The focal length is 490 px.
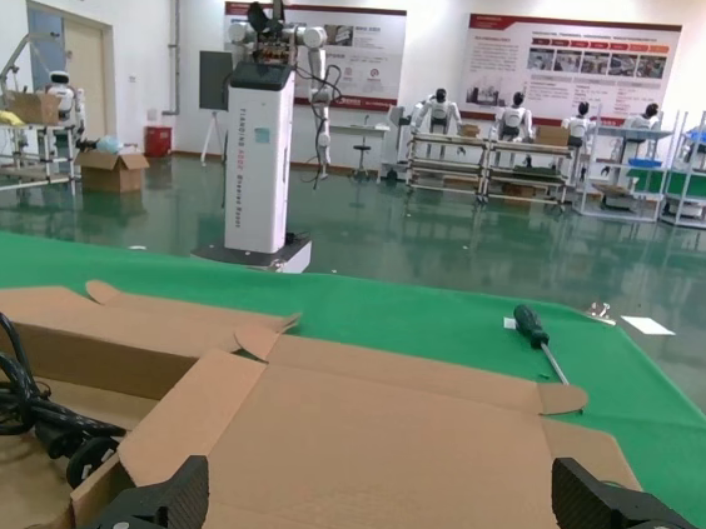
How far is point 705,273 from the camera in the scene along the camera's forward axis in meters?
4.03

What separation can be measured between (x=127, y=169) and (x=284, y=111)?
340.5cm

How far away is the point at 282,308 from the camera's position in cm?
69.0

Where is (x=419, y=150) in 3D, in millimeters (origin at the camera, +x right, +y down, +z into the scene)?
(873, -1493, 6454)

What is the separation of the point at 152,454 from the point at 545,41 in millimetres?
6964

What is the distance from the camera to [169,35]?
22.720ft

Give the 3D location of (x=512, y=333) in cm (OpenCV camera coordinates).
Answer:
(21.8, 9.5, 67.6)

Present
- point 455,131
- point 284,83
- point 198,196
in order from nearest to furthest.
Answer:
point 284,83 → point 198,196 → point 455,131

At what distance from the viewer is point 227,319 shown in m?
0.63

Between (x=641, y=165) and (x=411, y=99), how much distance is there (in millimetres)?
2891

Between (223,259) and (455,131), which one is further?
(455,131)

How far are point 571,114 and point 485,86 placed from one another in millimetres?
1141

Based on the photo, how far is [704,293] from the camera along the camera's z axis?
11.651 feet

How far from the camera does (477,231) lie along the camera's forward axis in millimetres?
4717

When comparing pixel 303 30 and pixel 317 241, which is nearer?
pixel 303 30

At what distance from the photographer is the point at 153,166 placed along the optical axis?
649.5 cm

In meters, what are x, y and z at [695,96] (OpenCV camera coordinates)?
(4.132, -2.027, 5.945)

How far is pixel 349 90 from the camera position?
6.58 meters

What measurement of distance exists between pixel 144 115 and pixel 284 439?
7347mm

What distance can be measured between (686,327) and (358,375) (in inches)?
126.82

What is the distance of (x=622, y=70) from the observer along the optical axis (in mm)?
6026

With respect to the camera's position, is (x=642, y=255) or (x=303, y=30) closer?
(x=303, y=30)

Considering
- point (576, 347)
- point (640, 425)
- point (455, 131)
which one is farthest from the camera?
point (455, 131)
